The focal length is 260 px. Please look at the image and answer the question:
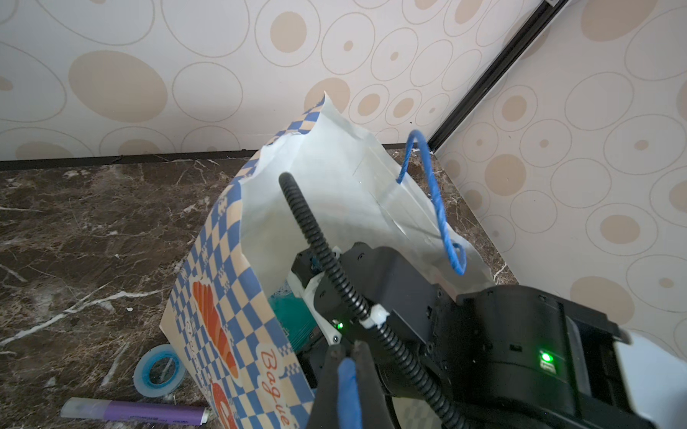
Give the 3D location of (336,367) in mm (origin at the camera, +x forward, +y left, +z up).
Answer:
(81, 2, -45)

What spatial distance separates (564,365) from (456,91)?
710 mm

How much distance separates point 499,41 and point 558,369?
70.5 centimetres

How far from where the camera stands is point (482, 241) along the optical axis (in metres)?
0.663

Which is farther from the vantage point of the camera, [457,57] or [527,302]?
[457,57]

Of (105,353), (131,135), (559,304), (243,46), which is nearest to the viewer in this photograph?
(559,304)

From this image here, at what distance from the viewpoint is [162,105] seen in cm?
40.5

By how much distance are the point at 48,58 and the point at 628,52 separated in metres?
0.914

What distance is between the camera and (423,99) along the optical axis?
0.664m

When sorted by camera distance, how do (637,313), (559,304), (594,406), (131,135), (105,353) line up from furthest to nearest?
(637,313) → (131,135) → (105,353) → (559,304) → (594,406)

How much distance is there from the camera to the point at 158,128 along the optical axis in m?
0.431

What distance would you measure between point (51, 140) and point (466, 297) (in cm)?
56.7

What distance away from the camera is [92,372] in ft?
0.930

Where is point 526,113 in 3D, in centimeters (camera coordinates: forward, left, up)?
(63.0, -45.5, 23.5)

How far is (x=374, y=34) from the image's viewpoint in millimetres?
457

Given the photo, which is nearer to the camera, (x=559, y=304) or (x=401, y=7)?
(x=559, y=304)

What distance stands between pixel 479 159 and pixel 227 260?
776 mm

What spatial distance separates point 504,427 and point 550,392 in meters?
0.029

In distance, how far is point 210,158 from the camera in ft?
1.571

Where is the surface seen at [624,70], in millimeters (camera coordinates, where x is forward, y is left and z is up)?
(485, -543, 261)

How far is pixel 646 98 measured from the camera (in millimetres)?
468

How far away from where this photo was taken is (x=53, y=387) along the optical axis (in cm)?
26.8

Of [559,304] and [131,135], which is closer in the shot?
[559,304]
